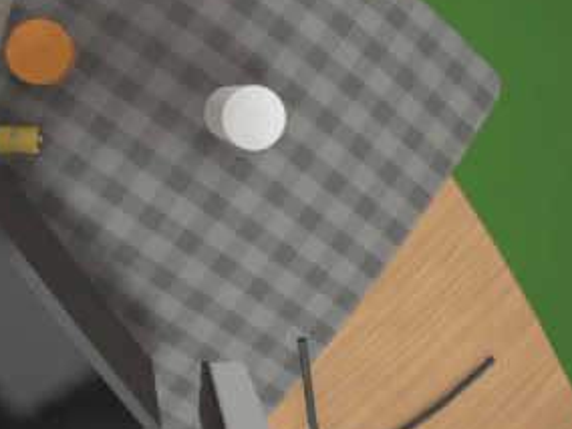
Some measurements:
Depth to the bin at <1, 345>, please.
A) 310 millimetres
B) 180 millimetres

A)

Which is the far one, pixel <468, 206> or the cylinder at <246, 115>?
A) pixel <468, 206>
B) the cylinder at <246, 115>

A)

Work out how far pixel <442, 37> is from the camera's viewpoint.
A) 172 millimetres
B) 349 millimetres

B)

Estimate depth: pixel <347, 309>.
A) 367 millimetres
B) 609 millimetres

A)

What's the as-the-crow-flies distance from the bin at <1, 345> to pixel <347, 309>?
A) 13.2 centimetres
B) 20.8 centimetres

B)

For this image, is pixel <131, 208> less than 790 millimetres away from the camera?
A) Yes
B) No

A)

